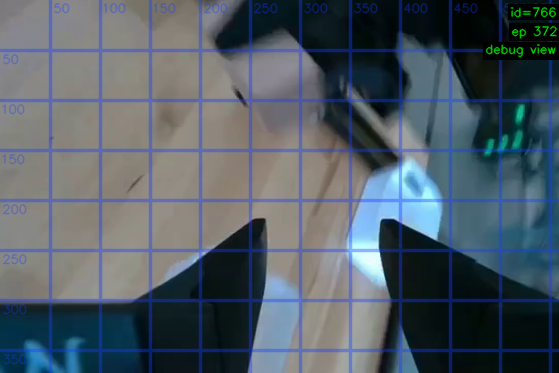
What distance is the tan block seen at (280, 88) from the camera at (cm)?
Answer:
Approximately 13.8 cm.
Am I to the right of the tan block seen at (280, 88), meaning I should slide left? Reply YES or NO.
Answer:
YES.
